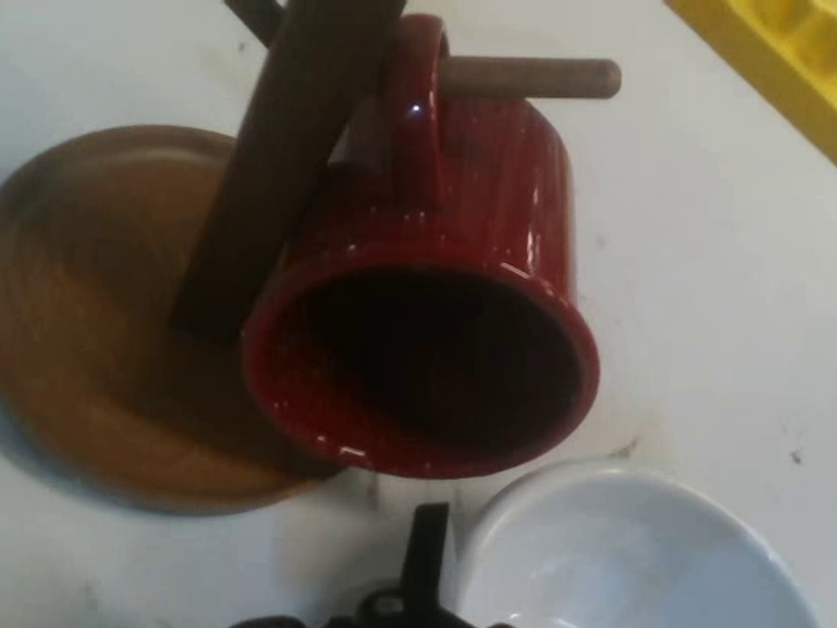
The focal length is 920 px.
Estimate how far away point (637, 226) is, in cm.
47.4
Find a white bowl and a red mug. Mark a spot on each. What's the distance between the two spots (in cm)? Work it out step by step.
White bowl: pixel (602, 558), depth ≈ 31.6 cm
Red mug: pixel (419, 343), depth ≈ 31.9 cm
Offset across the image ≈ 9.7 cm
Depth offset = 31.9 − 31.6 = 0.3 cm
Total distance = √(offset across the image² + depth offset²) = √(9.7² + 0.3²) = 9.7 cm
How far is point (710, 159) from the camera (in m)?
0.535
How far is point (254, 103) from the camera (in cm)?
23.6
